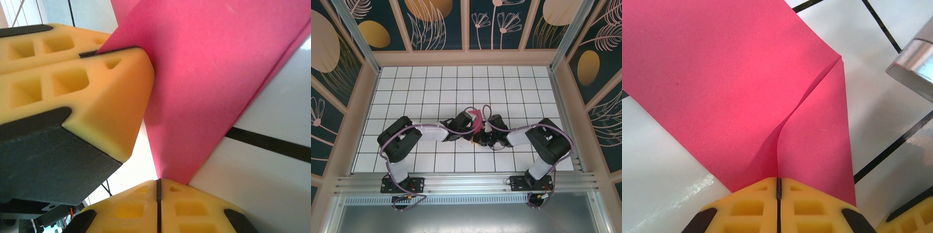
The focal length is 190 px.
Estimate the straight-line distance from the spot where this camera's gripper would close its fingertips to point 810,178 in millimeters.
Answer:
17

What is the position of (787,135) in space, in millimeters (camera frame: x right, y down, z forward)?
(6, 9, 100)

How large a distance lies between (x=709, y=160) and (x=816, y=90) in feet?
0.222

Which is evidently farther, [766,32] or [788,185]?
[766,32]

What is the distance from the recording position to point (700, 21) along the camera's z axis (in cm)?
10.3

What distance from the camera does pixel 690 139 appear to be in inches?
3.63

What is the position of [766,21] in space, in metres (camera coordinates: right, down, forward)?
(-0.006, -0.055, 0.110)

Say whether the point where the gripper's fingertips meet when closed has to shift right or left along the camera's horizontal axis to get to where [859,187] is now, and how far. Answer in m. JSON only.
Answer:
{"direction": "right", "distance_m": 0.044}

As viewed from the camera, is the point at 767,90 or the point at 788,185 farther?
the point at 767,90

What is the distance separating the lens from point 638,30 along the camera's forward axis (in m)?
0.095

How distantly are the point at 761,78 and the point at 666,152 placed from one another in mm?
59

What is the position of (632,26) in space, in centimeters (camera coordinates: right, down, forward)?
(-7.2, -4.6, 9.5)

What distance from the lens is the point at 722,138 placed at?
0.312 feet

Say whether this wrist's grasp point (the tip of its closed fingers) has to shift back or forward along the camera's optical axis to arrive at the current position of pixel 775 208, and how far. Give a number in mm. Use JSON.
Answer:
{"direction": "back", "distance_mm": 29}

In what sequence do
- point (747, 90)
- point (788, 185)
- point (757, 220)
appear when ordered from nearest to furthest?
point (757, 220) < point (788, 185) < point (747, 90)

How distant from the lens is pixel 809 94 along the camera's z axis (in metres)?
0.108

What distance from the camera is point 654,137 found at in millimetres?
90

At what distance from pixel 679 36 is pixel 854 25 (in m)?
0.103

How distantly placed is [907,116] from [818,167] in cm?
6.7

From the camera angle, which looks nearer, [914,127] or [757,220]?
[757,220]

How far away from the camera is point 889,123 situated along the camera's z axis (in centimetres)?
11.5

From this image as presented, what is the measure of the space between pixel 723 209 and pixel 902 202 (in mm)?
102

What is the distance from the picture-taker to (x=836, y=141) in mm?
105

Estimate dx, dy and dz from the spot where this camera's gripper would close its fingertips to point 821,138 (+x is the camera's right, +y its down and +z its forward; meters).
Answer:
(0.023, -0.023, 0.010)

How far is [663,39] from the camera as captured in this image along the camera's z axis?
9.7 centimetres

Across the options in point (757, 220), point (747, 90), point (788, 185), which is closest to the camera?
point (757, 220)

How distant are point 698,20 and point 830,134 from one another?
0.309 ft
